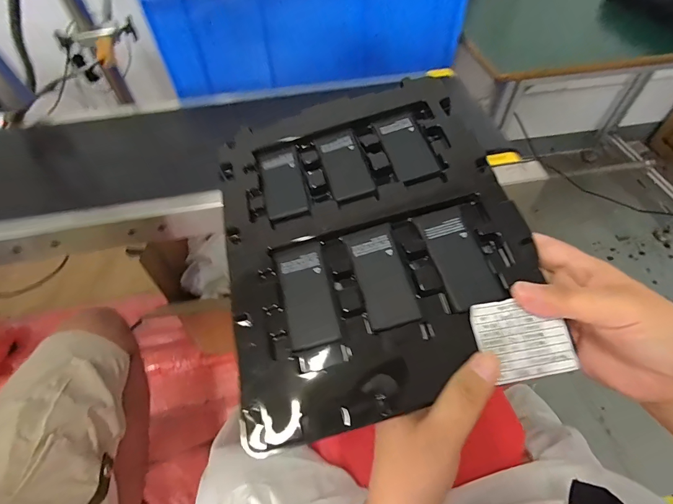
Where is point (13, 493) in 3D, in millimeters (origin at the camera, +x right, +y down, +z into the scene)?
(-353, 264, 386)

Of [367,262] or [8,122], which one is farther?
[8,122]

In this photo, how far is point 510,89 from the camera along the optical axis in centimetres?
69.6

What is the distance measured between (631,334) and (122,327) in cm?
71.7

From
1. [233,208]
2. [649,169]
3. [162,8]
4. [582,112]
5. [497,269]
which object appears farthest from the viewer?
[582,112]

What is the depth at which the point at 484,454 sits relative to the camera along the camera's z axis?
0.51m

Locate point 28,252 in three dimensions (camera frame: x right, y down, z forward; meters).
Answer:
(-0.382, 0.001, 0.438)

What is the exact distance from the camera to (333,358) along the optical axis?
0.755ft

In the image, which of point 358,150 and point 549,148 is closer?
point 358,150

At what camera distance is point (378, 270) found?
25.4 cm

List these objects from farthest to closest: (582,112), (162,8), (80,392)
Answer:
(582,112) > (162,8) > (80,392)

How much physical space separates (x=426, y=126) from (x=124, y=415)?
0.62 m

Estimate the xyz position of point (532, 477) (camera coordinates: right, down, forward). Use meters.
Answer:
(0.238, 0.274, 0.429)

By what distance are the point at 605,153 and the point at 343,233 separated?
174.6cm

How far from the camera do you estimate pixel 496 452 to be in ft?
1.67

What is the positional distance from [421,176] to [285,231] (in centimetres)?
11.8

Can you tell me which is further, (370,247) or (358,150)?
(358,150)

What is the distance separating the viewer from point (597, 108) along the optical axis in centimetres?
144.8

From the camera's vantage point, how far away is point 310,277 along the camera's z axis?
0.26m

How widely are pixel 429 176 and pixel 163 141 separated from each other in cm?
57.2

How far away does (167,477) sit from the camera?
0.89 m

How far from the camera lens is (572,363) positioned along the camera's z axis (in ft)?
0.74

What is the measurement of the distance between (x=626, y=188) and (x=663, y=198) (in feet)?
0.51
